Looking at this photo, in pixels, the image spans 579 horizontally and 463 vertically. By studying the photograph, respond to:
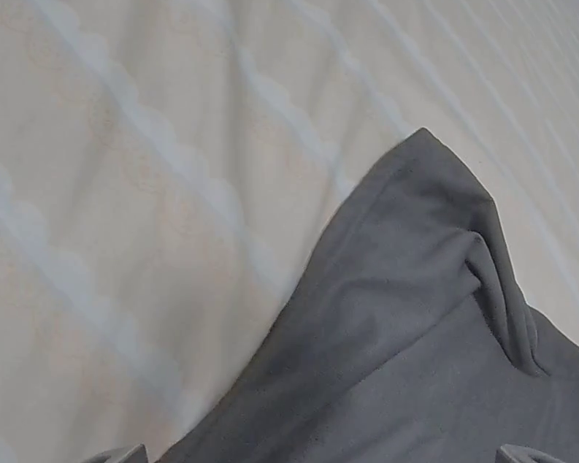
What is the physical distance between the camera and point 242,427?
154mm

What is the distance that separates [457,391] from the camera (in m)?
0.221

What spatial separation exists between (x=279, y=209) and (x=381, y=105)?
0.391ft

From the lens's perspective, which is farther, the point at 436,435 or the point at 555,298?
the point at 555,298

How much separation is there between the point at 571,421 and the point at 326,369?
0.971 feet

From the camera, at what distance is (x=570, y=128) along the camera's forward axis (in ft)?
1.403

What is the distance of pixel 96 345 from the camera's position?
148 millimetres

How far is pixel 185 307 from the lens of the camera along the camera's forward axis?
0.168 m

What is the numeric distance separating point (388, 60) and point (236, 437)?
10.78 inches

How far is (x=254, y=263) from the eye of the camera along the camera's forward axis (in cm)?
18.7

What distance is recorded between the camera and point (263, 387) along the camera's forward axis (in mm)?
165

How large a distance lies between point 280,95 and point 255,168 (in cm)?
5.3

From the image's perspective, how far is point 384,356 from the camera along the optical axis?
202 millimetres

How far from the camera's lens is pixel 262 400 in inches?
6.40

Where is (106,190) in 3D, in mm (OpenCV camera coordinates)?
(-84, -20, 166)

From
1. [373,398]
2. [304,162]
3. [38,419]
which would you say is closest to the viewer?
[38,419]

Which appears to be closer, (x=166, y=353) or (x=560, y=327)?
(x=166, y=353)

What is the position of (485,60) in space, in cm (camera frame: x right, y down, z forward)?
(20.1, -18.3, 35.3)

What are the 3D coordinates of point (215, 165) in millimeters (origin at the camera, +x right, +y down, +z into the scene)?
(-38, -33, 191)

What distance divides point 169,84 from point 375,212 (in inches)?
5.45

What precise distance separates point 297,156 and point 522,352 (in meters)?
0.221

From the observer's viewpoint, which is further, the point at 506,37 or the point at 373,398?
the point at 506,37

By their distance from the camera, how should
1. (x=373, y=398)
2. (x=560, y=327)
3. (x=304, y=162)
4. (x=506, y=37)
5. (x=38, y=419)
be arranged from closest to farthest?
1. (x=38, y=419)
2. (x=373, y=398)
3. (x=304, y=162)
4. (x=560, y=327)
5. (x=506, y=37)
